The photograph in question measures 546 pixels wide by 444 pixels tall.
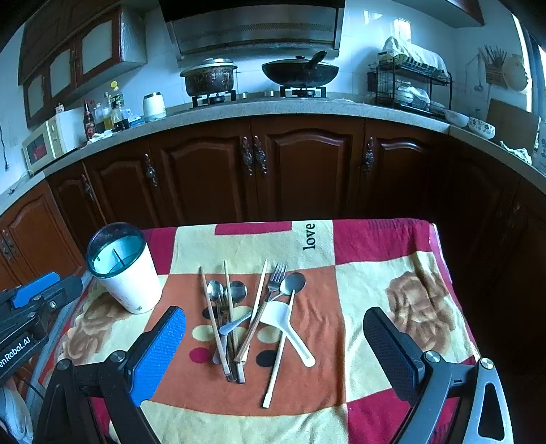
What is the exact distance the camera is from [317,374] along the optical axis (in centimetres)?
24.7

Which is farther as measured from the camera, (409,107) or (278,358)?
(409,107)

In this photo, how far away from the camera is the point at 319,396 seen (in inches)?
8.61

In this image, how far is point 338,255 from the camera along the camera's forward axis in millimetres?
423

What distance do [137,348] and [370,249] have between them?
440 millimetres

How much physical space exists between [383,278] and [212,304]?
32.3cm

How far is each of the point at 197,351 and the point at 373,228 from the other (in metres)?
0.410

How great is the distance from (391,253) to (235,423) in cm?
41.8

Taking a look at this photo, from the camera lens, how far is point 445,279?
0.352m

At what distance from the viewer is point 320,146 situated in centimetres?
75.1

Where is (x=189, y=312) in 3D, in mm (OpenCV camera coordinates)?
(-148, 155, 348)

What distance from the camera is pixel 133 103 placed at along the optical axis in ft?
3.578

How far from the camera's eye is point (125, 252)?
1.173ft

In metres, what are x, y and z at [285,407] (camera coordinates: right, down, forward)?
(0.017, 0.232, 0.210)

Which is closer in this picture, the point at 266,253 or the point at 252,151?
the point at 266,253

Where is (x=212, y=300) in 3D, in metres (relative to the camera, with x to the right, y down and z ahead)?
(-0.108, 0.137, 0.368)

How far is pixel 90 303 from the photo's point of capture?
1.170ft

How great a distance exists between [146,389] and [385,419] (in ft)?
0.960

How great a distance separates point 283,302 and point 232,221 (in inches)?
24.39

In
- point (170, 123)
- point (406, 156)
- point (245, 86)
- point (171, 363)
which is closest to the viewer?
point (171, 363)

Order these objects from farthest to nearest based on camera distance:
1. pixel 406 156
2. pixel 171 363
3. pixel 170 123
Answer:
1. pixel 406 156
2. pixel 170 123
3. pixel 171 363

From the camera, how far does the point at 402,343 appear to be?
69 mm

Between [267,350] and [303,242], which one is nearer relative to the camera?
[267,350]
